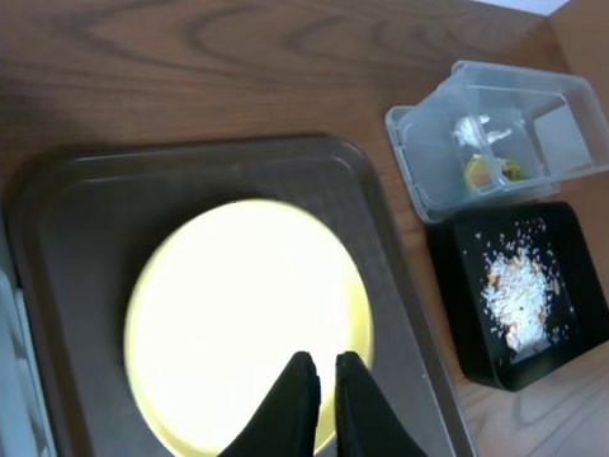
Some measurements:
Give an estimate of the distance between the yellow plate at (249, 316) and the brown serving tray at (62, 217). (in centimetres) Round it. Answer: 14 cm
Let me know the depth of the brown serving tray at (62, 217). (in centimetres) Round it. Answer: 27 cm
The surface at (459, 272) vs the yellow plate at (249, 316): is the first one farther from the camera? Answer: Yes
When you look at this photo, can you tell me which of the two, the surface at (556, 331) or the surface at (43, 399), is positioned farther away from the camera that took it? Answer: The surface at (556, 331)
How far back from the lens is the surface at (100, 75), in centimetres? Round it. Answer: 31 cm
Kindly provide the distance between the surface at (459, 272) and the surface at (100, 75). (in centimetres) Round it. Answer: 36 cm
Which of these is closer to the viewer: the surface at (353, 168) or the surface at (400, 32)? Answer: The surface at (353, 168)
